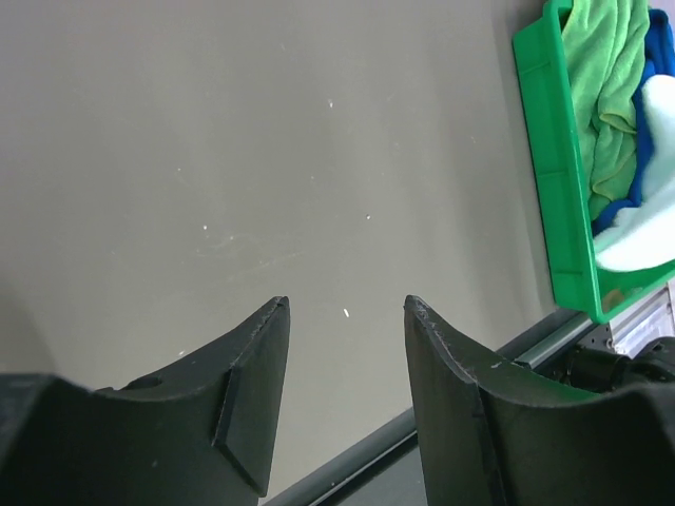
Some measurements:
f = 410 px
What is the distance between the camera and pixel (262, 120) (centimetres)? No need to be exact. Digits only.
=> 33
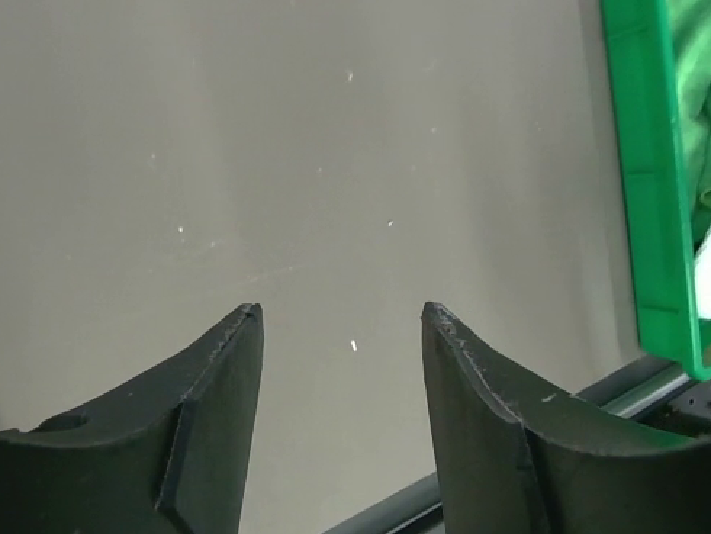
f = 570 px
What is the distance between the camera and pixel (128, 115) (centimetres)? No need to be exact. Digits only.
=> 31
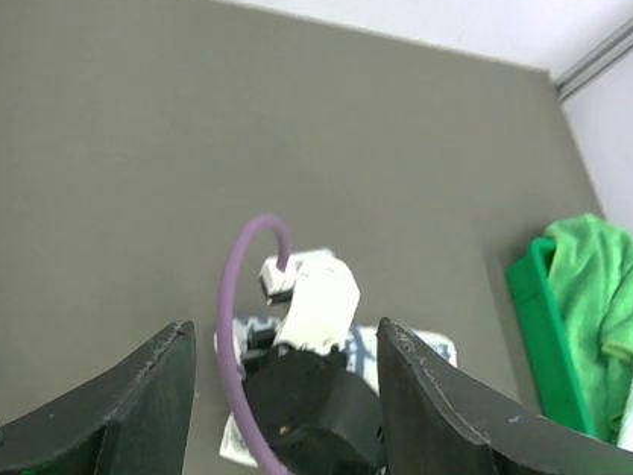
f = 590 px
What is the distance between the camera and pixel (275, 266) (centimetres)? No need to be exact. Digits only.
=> 40
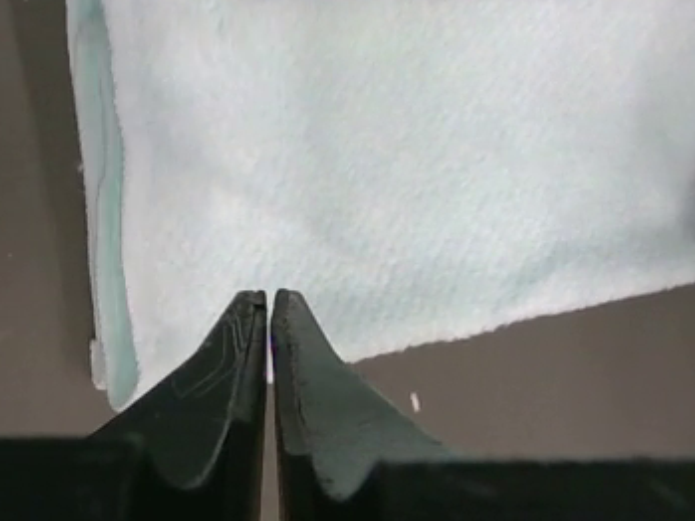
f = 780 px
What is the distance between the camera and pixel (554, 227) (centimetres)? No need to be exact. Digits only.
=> 27
